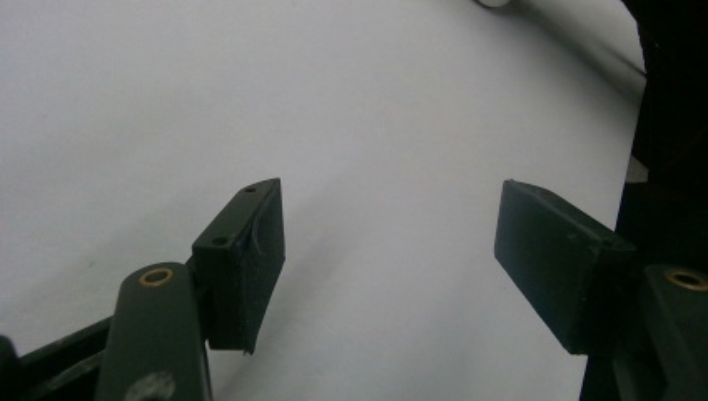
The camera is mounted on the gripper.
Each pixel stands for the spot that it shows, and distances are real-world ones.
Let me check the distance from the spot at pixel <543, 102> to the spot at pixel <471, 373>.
Just about 214 mm.
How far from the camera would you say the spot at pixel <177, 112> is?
Close to 165 mm.
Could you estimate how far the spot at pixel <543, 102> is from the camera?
275 mm or so.
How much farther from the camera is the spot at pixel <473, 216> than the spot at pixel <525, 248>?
I'd say 100 mm.
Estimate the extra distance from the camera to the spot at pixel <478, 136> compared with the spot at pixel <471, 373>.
Just about 77 mm.
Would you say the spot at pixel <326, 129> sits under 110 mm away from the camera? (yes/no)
No.
